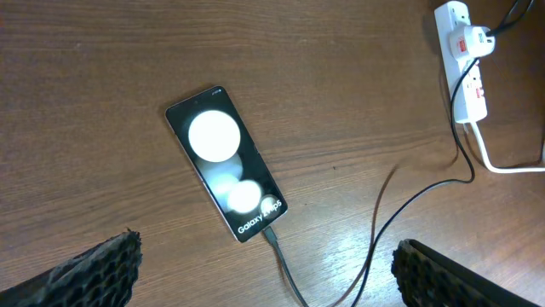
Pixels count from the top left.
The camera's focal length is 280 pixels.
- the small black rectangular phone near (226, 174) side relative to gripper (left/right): Left
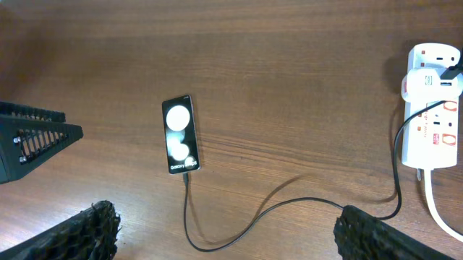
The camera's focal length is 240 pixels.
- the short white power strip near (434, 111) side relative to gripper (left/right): Right
